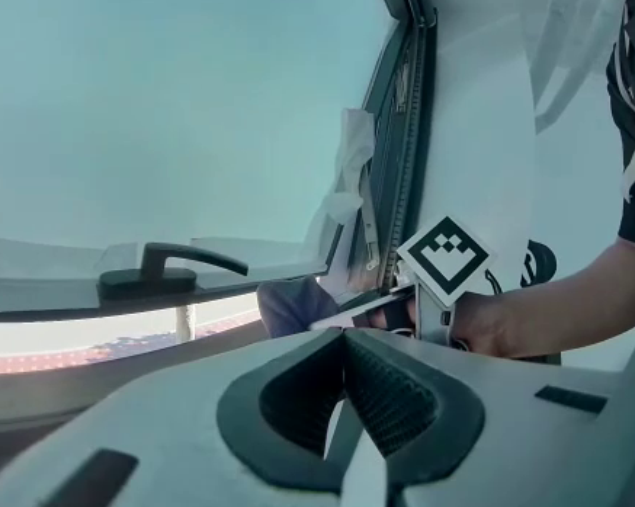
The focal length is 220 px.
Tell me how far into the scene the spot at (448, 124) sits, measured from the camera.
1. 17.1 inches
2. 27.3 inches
1
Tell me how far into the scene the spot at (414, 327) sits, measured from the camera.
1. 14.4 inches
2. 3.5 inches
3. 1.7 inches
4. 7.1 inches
4
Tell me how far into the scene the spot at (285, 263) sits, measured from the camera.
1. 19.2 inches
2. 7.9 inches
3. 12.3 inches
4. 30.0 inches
1
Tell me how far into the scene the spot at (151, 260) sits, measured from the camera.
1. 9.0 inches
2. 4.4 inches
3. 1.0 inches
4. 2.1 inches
1
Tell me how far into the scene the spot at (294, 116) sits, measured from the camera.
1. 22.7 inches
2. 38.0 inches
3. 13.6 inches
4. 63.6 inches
3
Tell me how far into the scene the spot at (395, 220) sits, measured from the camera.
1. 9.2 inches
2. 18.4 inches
2
